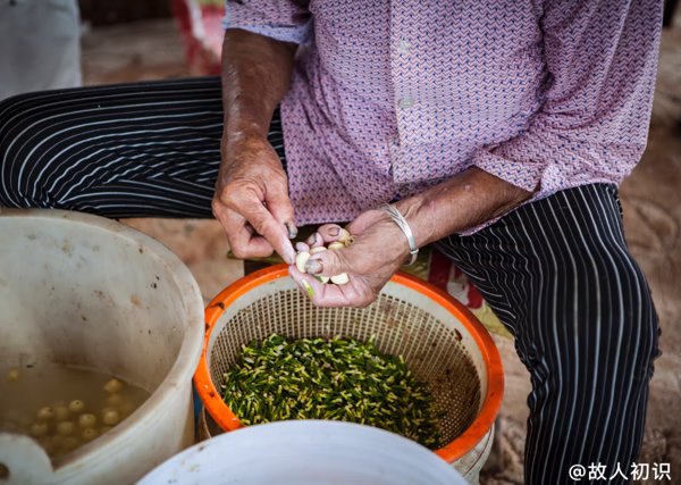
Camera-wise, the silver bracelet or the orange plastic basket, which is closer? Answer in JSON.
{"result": "silver bracelet"}

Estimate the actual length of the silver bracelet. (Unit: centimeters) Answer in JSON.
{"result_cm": 6.2}

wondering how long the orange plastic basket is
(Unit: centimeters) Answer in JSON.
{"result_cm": 33.3}

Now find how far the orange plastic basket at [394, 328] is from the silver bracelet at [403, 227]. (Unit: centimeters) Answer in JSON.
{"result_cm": 18.0}

